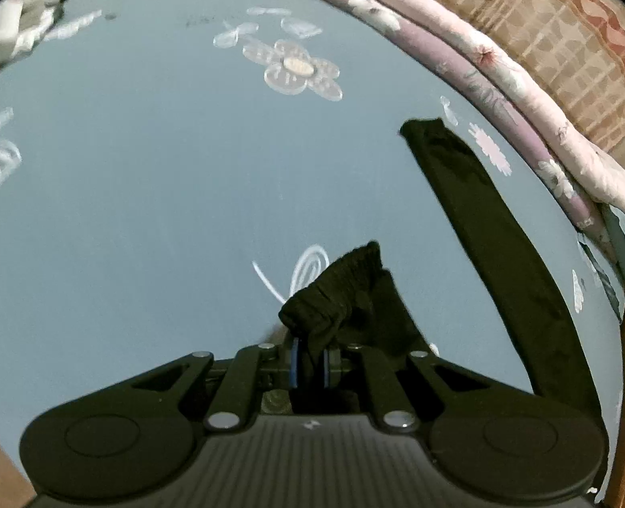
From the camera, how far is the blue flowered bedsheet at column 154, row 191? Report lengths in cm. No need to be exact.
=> 21 centimetres
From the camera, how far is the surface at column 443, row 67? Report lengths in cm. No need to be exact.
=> 66 centimetres
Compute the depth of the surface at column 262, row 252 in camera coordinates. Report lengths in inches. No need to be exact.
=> 9 inches
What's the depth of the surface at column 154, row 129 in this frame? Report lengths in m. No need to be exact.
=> 0.23 metres
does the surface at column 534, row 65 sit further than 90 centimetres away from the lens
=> Yes
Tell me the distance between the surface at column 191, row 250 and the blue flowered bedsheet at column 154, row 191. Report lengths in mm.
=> 61 millimetres
